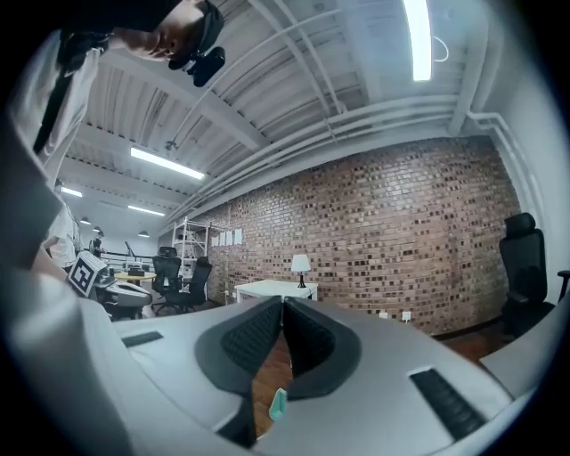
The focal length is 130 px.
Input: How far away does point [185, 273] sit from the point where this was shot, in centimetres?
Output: 253 cm.
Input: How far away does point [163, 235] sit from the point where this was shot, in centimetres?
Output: 520 cm.
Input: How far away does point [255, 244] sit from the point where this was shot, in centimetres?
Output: 216 cm.
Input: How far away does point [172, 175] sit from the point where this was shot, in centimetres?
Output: 253 cm.
